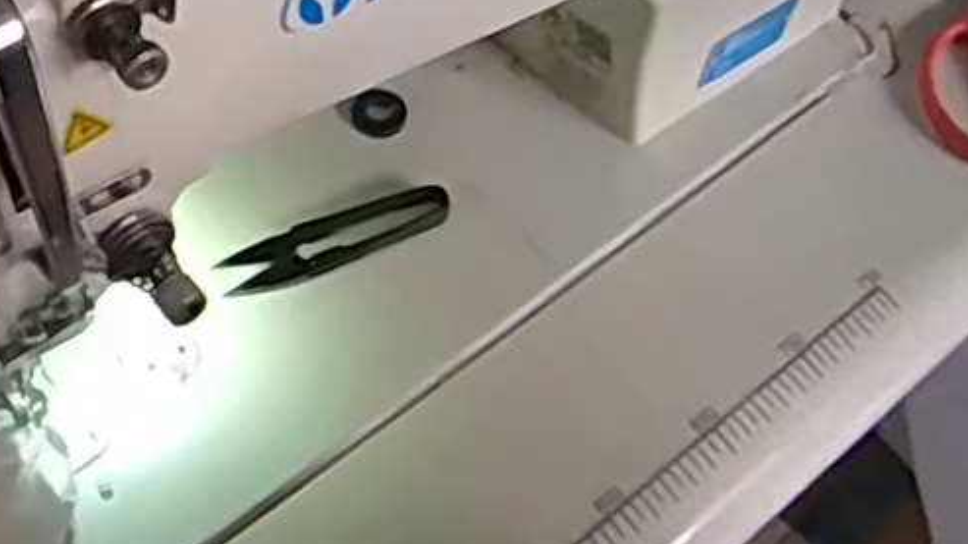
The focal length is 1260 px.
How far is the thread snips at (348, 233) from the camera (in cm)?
52.2
